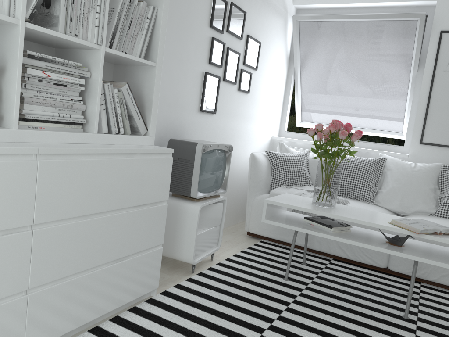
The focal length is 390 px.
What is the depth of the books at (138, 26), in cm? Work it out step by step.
Edges: (146, 3), (131, 55)
True size ≈ 27.6 cm
Size in pixels = √((146 − 131)² + (55 − 3)²) = 54 px
Distance from the camera = focal length × true size / size in pixels = 390 × 27.6 / 54 = 199.3 cm
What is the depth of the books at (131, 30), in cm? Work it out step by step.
Edges: (138, 1), (124, 52)
True size ≈ 26.1 cm
Size in pixels = √((138 − 124)² + (52 − 1)²) = 53 px
Distance from the camera = focal length × true size / size in pixels = 390 × 26.1 / 53 = 192.1 cm
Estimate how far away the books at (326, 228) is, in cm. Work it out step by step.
Edges: (304, 221), (350, 229)
True size ≈ 32.0 cm
Size in pixels = √((350 − 304)² + (229 − 221)²) = 47 px
Distance from the camera = focal length × true size / size in pixels = 390 × 32.0 / 47 = 265.5 cm
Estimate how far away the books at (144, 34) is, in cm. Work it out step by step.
Edges: (151, 5), (137, 57)
True size ≈ 27.9 cm
Size in pixels = √((151 − 137)² + (57 − 5)²) = 54 px
Distance from the camera = focal length × true size / size in pixels = 390 × 27.9 / 54 = 201.5 cm
